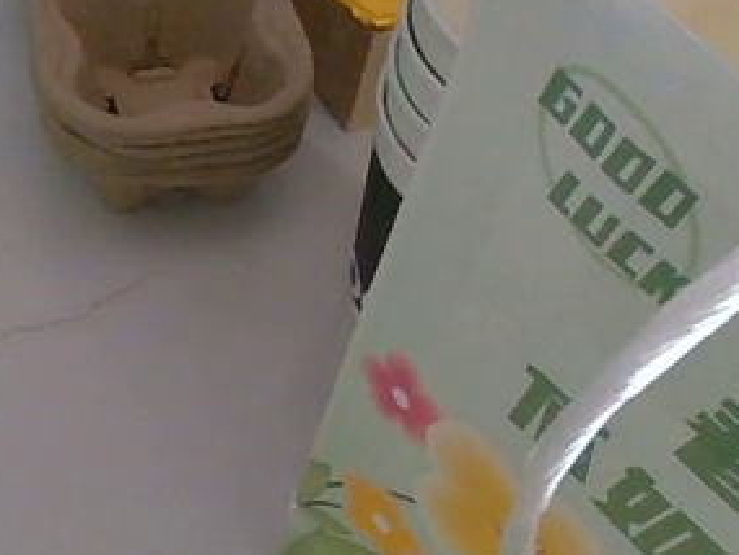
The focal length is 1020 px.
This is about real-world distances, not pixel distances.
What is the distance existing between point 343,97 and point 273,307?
118 mm

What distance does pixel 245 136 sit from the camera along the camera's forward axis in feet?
1.26

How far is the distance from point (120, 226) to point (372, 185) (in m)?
0.12

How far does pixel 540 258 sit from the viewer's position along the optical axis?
0.17m

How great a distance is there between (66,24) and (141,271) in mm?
100

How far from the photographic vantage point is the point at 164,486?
1.170 ft

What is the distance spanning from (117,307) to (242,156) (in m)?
0.08

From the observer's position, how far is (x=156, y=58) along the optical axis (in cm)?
43.9

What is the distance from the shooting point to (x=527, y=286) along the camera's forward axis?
175 mm

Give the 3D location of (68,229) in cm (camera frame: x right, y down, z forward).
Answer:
(-12.5, -2.0, 41.6)

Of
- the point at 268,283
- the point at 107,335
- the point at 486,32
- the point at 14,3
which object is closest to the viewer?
the point at 486,32

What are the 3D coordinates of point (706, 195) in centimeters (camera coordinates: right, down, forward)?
(4.3, -1.0, 13.9)

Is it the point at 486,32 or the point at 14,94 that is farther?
the point at 14,94

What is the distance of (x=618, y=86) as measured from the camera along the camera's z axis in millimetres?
141

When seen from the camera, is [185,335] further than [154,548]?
Yes

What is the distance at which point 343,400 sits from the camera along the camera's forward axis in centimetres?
24.5

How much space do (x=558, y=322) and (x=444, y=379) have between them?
40mm

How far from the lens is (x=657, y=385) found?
0.534ft

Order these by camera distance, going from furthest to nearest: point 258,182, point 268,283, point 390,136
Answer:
point 258,182 → point 268,283 → point 390,136

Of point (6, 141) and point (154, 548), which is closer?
point (154, 548)

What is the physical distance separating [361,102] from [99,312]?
163mm

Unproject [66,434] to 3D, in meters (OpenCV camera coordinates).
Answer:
(-0.111, 0.057, 0.360)

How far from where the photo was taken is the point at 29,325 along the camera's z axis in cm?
38.4
